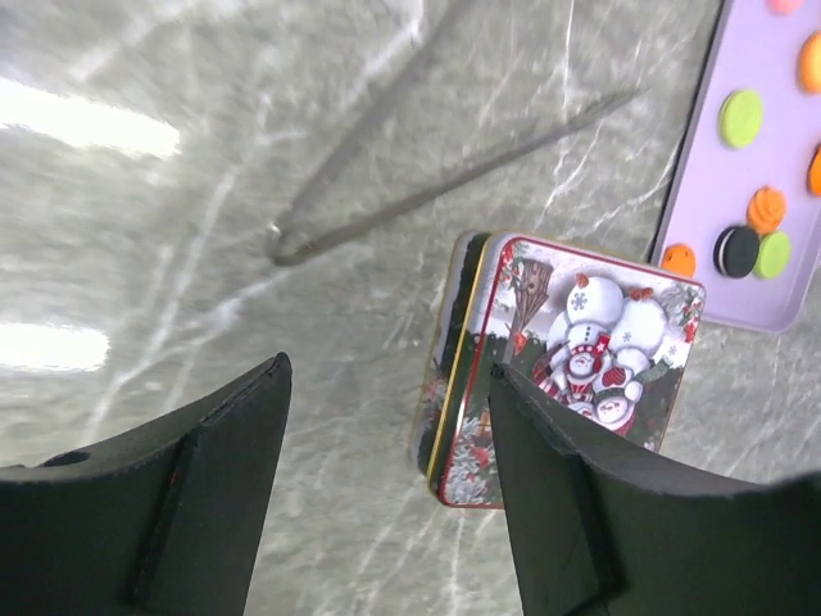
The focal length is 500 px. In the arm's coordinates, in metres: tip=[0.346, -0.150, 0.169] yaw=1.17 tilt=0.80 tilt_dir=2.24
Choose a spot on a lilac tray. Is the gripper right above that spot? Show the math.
Lilac tray: pixel (757, 44)
Spot straight below the gripper: (277, 291)
Gap right in the picture ≈ 0.385 m
Gap up in the picture ≈ 0.181 m
Picture right, in the arm's axes = (cos(yaw), sin(yaw)) = (cos(1.17), sin(1.17)) = (0.390, 0.921)
Picture up, in the arm's axes = (-sin(yaw), cos(yaw)) = (-0.921, 0.390)
Move = gap right · picture right + gap up · picture up = 0.385 · (0.390, 0.921) + 0.181 · (-0.921, 0.390) = (-0.017, 0.425) m
Goal = tip + move = (0.346, -0.150) + (-0.017, 0.425) = (0.329, 0.275) m
Length of the move = √((-0.017)² + 0.425²) = 0.425 m
Lined up (within 0.02 m)? 0.425 ≥ 0.02, so no
